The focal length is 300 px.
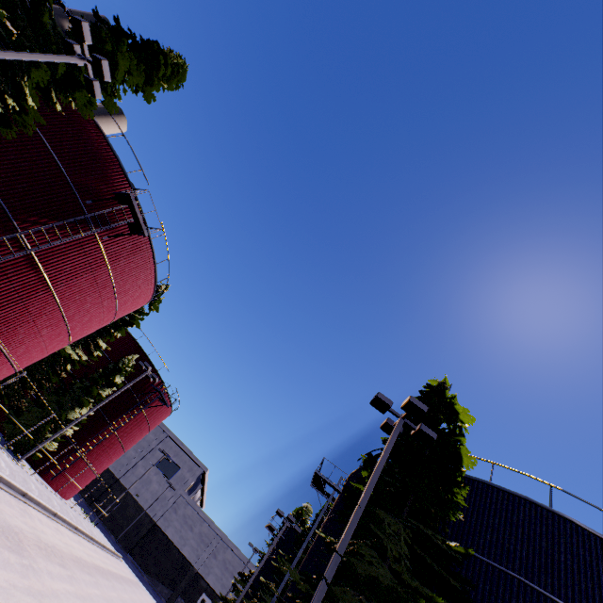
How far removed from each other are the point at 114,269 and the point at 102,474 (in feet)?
171

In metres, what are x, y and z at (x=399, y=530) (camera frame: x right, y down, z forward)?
(3.26, 7.66, 10.07)

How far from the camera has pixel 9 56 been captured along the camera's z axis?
393 inches

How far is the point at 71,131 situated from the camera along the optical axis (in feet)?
53.6

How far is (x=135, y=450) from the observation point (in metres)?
56.6

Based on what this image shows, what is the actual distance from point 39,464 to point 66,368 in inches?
344

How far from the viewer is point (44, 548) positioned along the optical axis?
41.7 ft

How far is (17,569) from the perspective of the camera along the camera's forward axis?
8.88 meters

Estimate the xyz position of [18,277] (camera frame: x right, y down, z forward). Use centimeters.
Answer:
(-1415, -120, 1507)

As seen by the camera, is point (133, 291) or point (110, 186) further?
point (133, 291)

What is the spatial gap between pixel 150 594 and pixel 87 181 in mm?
51514

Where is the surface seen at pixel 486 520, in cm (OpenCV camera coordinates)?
(740, 876, 1205)

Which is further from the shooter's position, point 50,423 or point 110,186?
point 50,423

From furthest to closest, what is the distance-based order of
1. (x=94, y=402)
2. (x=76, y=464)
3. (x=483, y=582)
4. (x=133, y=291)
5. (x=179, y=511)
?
1. (x=179, y=511)
2. (x=76, y=464)
3. (x=94, y=402)
4. (x=133, y=291)
5. (x=483, y=582)

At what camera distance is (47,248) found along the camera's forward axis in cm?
1570

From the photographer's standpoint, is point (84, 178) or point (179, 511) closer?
point (84, 178)

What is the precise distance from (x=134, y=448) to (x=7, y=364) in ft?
159

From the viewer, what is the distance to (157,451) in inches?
2259

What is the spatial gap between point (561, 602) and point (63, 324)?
25.9 m

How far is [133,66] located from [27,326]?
14749 millimetres

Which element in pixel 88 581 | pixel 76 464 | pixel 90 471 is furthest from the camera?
pixel 90 471

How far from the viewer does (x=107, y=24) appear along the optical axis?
13992 millimetres

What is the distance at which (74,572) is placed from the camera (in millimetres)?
14188
